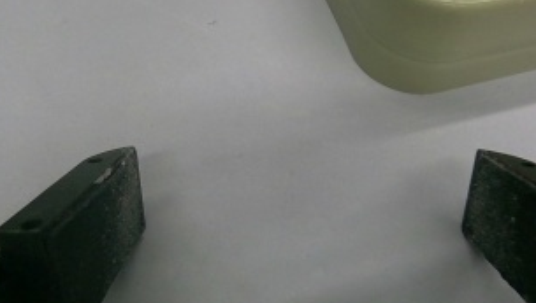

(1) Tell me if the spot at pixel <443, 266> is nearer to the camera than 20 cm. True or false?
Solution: true
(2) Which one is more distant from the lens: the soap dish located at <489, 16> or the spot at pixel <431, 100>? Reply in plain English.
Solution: My answer is the spot at pixel <431, 100>.
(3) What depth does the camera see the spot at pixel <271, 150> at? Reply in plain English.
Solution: I'd estimate 10.9 cm.
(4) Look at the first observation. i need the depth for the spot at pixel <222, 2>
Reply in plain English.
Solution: The spot at pixel <222, 2> sits about 13.6 cm away.
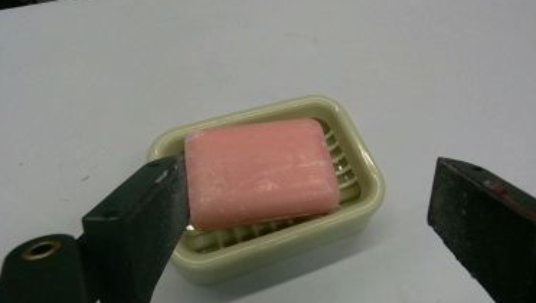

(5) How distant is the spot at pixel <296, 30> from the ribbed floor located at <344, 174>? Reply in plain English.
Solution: roughly 15.2 cm
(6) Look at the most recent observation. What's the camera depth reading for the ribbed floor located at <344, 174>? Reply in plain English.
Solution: 18.9 cm or so.
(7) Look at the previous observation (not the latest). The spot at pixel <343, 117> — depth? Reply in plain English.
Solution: Looks like 11.4 cm.
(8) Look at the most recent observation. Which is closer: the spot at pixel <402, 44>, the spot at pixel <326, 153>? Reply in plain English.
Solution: The spot at pixel <326, 153> is closer.
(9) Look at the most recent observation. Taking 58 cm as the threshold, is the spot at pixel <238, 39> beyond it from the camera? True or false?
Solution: false
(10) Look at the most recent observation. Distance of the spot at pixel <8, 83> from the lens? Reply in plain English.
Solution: The spot at pixel <8, 83> sits about 23.6 cm away.
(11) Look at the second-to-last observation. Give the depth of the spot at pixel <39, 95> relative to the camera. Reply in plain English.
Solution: 11.7 cm.
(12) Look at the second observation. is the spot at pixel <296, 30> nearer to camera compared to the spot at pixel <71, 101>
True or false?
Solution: false
